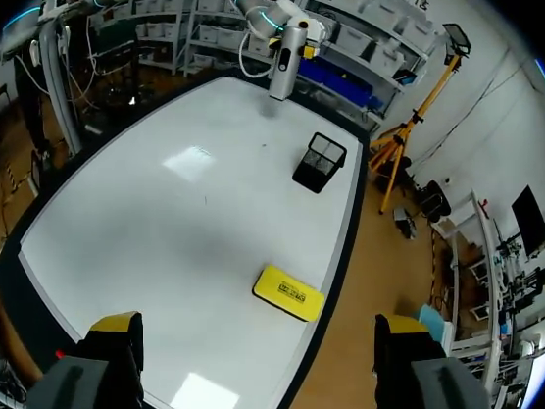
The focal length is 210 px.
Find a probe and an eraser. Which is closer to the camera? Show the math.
Probe: at (283, 75), depth ≈ 35.6 cm
Eraser: at (288, 292), depth ≈ 29.7 cm
Comparison: 29.7 < 35.6
Closer to the camera: eraser
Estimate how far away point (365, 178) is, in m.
0.533
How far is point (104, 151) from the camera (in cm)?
36.3
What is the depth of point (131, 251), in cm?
29.0
